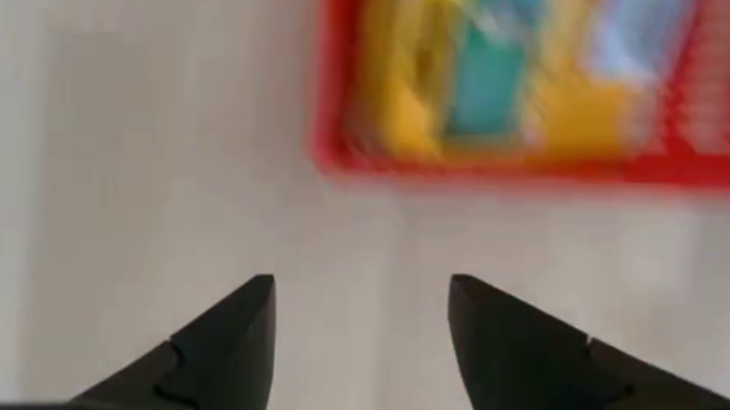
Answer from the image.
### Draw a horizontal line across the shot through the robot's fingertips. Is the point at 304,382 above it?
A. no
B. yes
A

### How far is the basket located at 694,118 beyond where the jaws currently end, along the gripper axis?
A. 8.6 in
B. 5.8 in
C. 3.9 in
C

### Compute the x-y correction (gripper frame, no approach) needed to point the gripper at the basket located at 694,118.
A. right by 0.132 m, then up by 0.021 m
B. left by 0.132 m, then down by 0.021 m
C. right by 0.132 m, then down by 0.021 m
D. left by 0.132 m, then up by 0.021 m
A

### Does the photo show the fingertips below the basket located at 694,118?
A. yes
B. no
A

